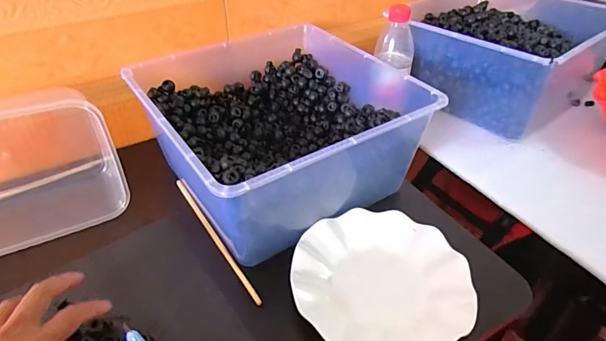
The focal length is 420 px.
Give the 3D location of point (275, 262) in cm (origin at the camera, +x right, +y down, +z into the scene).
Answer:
(-3.2, 10.6, 48.4)

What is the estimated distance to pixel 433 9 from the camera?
0.80 metres

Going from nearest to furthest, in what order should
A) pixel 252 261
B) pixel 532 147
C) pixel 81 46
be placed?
pixel 252 261
pixel 81 46
pixel 532 147

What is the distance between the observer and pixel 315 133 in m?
0.61

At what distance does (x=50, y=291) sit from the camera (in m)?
0.36

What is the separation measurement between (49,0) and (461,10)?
0.71 metres

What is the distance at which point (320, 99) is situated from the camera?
25.05 inches

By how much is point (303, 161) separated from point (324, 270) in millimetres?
136

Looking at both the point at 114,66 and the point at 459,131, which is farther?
the point at 459,131

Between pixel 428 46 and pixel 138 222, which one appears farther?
pixel 428 46

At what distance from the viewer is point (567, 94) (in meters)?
0.73

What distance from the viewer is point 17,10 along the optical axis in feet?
1.65

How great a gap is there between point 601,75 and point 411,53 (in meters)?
0.33

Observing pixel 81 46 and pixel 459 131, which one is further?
pixel 459 131

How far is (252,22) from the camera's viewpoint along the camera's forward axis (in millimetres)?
657

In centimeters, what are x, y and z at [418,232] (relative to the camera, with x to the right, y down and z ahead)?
(13.6, 7.3, 49.1)

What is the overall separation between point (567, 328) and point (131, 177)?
885mm

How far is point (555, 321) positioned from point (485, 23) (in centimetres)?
62.3

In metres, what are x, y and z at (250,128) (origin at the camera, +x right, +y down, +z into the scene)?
(-0.077, -0.062, 0.617)

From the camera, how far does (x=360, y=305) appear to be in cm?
43.2

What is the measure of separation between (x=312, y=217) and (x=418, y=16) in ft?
1.63

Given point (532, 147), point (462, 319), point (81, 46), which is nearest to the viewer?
point (462, 319)

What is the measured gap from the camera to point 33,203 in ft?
1.82
